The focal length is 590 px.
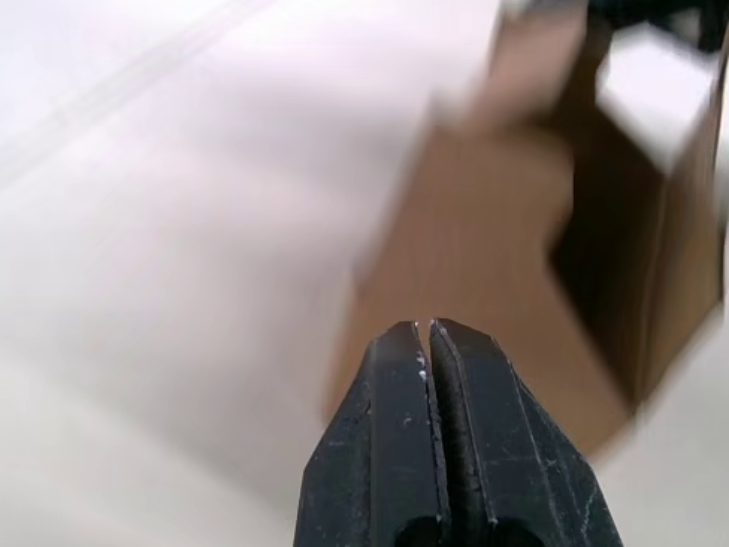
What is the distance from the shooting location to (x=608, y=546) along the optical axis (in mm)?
56

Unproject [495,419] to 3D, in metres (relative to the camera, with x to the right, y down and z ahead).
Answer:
(0.015, 0.016, 0.065)

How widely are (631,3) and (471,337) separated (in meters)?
0.169

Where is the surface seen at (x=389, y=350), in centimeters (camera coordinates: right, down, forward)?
(0.3, 1.0, 7.8)

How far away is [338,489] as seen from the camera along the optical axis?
0.200 ft

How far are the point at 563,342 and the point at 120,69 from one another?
0.272 metres

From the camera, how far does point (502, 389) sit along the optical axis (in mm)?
69

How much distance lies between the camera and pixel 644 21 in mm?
203

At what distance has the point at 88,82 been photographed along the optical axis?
0.286m

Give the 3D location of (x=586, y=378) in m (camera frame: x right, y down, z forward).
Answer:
(0.042, 0.020, 0.110)

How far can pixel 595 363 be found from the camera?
0.369ft

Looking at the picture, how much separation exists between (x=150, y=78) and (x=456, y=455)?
0.285 m

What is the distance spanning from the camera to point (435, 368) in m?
0.080

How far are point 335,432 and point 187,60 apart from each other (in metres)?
0.289

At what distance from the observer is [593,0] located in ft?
0.638

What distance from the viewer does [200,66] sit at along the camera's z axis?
12.14 inches
